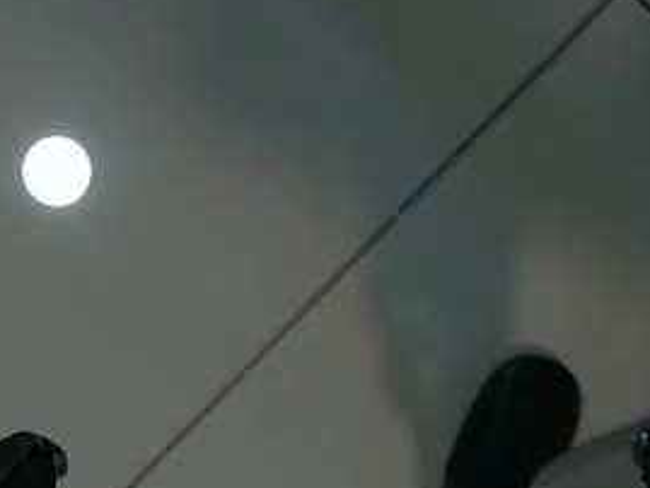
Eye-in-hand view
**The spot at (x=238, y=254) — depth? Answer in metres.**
Somewhere near 0.652 m.

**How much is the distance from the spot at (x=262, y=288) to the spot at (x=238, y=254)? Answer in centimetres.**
About 2.7 cm, straight-line.

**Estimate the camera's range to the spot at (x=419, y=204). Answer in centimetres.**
The camera is 65.1 cm from the spot at (x=419, y=204).

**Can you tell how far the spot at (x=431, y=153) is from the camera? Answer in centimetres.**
Roughly 65.0 cm from the viewpoint.

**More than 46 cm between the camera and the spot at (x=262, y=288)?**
Yep

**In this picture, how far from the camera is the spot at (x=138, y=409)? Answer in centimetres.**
It's roughly 65.3 cm from the lens.

